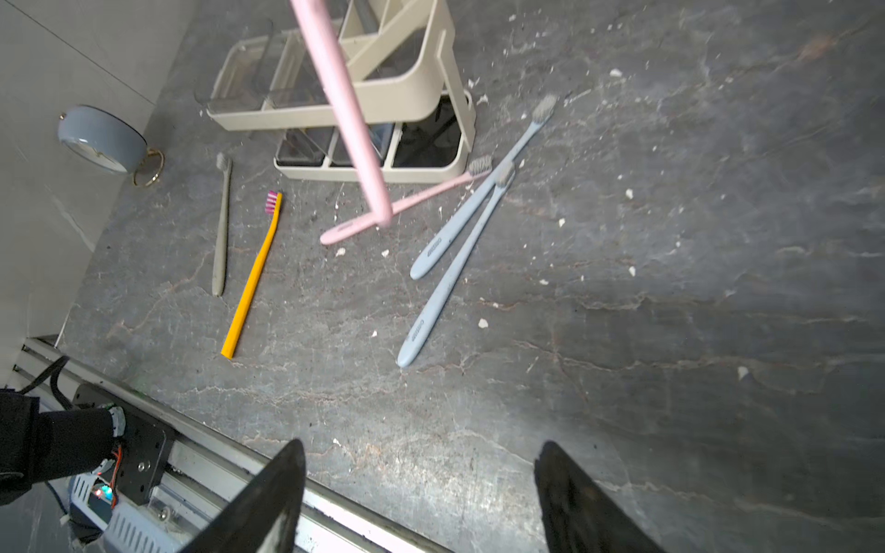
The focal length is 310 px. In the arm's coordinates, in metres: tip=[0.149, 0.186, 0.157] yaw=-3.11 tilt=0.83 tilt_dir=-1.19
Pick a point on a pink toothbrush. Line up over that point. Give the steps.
Pink toothbrush: at (351, 227)
Spot straight below the gripper: (499, 412)
Offset right in the picture: about -0.133 m
Offset up in the picture: about 0.156 m
Picture right, in the arm's axes = (cos(yaw), sin(yaw)) = (cos(-3.11), sin(-3.11)) = (-1.000, -0.032)
Picture up, in the arm's axes = (-sin(yaw), cos(yaw)) = (0.032, -1.000)
Move = offset right * picture right + offset up * picture up = -0.133 * (-1.000, -0.032) + 0.156 * (0.032, -1.000) = (0.138, -0.152) m
New position = tip + move = (0.149, 0.186) + (0.138, -0.152) = (0.287, 0.034) m
Length of the move = sqrt(0.138^2 + (-0.152)^2) = 0.205 m
Lined up already (within 0.02 m)? 0.205 >= 0.02, so no
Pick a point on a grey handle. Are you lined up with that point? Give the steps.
Grey handle: at (219, 267)
Spot straight below the gripper: (499, 412)
Offset right in the picture: about -0.311 m
Offset up in the picture: about 0.137 m
Picture right, in the arm's axes = (cos(yaw), sin(yaw)) = (cos(-3.11), sin(-3.11)) = (-1.000, -0.032)
Picture up, in the arm's axes = (-sin(yaw), cos(yaw)) = (0.032, -1.000)
Move = offset right * picture right + offset up * picture up = -0.311 * (-1.000, -0.032) + 0.137 * (0.032, -1.000) = (0.315, -0.127) m
New position = tip + move = (0.149, 0.186) + (0.315, -0.127) = (0.464, 0.059) m
Length of the move = sqrt(0.315^2 + (-0.127)^2) = 0.340 m
Lined up (within 0.02 m)? 0.340 >= 0.02, so no
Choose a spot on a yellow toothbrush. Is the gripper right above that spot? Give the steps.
Yellow toothbrush: at (274, 197)
Spot straight below the gripper: (499, 412)
Offset right in the picture: about -0.233 m
Offset up in the picture: about 0.203 m
Picture right, in the arm's axes = (cos(yaw), sin(yaw)) = (cos(-3.11), sin(-3.11)) = (-1.000, -0.032)
Picture up, in the arm's axes = (-sin(yaw), cos(yaw)) = (0.032, -1.000)
Move = offset right * picture right + offset up * picture up = -0.233 * (-1.000, -0.032) + 0.203 * (0.032, -1.000) = (0.239, -0.196) m
New position = tip + move = (0.149, 0.186) + (0.239, -0.196) = (0.388, -0.010) m
Length of the move = sqrt(0.239^2 + (-0.196)^2) = 0.309 m
Lined up (within 0.02 m)? 0.309 >= 0.02, so no
